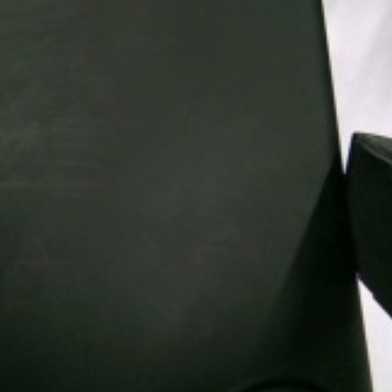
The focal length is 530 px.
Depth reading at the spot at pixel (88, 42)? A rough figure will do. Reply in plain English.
The spot at pixel (88, 42) sits 9 cm from the camera.
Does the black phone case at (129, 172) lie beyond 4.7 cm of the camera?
yes
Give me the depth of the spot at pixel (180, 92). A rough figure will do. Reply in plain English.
The photo places the spot at pixel (180, 92) at a depth of 9 cm.
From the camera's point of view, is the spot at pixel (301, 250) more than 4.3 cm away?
yes
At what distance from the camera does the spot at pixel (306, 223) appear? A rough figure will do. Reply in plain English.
The spot at pixel (306, 223) lies at roughly 9 cm from the camera.
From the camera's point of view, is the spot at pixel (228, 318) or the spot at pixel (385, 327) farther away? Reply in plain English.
Of the spot at pixel (385, 327) and the spot at pixel (228, 318), the more distant from the viewpoint is the spot at pixel (385, 327).
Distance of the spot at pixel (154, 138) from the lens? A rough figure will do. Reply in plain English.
The camera is separated from the spot at pixel (154, 138) by 9 cm.
